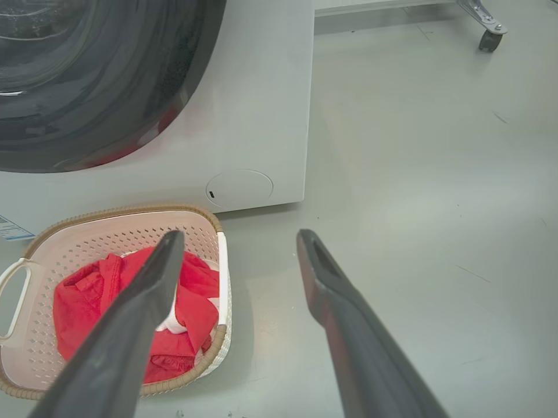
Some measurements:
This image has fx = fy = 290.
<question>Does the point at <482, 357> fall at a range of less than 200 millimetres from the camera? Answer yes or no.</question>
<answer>no</answer>
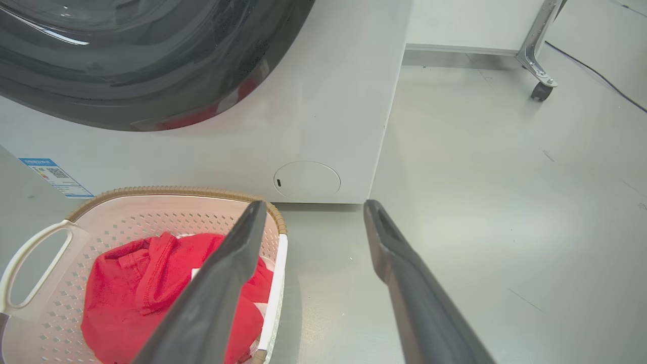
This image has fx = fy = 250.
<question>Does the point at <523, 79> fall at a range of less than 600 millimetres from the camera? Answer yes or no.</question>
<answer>no</answer>
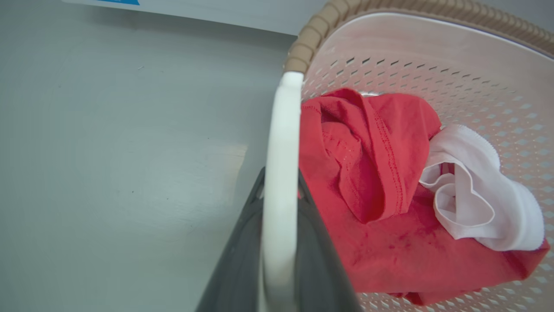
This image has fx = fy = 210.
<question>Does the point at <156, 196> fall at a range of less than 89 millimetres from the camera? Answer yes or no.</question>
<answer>no</answer>
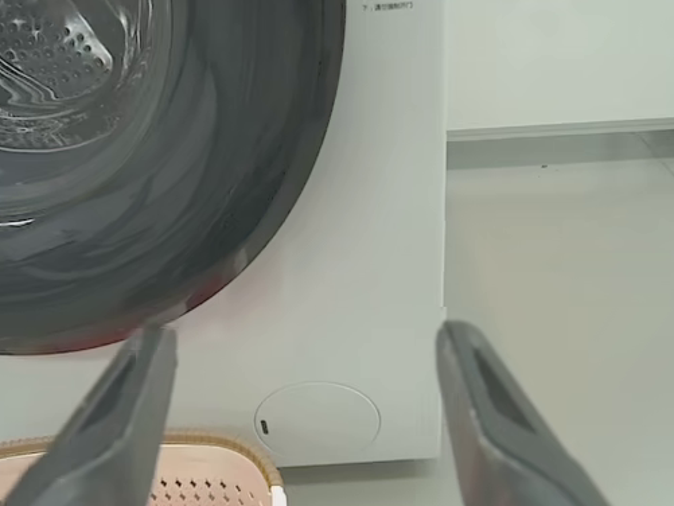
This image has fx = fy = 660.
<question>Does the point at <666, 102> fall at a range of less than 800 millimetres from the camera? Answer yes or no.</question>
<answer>no</answer>
